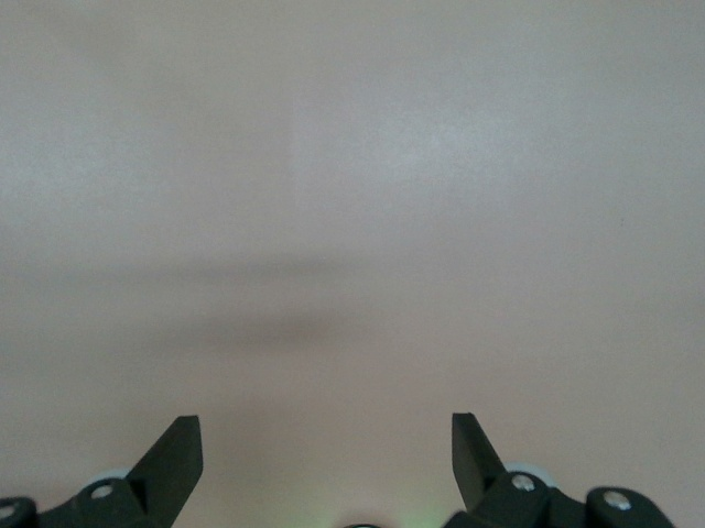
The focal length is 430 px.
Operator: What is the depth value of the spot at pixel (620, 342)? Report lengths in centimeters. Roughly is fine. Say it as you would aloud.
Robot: Sixty-five centimetres
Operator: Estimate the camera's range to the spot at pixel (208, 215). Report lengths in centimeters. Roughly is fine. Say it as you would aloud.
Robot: Sixty-three centimetres
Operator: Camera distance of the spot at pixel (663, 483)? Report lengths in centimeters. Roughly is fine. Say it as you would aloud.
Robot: Sixty-eight centimetres
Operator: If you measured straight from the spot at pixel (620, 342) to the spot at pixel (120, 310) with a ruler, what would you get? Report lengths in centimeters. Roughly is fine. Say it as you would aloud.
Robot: Seventy-seven centimetres
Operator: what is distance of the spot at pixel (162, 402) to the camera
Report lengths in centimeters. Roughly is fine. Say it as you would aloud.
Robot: Sixty-eight centimetres
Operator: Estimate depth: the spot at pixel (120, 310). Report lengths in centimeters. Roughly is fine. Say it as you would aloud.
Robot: Sixty-six centimetres
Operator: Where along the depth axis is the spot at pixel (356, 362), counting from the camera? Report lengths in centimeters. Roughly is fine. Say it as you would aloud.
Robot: Sixty-six centimetres
